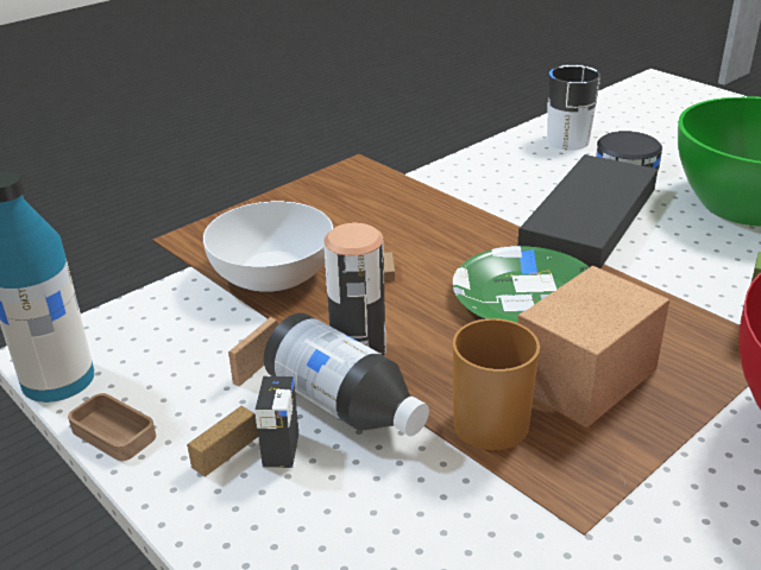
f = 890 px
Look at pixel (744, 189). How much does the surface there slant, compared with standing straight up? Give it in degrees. 18°
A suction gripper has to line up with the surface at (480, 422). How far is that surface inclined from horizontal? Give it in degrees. 88°
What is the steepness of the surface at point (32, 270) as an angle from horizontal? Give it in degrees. 90°
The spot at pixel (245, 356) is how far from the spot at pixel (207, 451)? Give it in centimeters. 12.2 centimetres
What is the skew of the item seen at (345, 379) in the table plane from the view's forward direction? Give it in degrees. 47°
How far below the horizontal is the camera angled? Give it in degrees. 34°
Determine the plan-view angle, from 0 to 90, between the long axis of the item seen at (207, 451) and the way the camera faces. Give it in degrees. 40°
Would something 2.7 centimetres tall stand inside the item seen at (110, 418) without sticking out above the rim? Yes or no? No
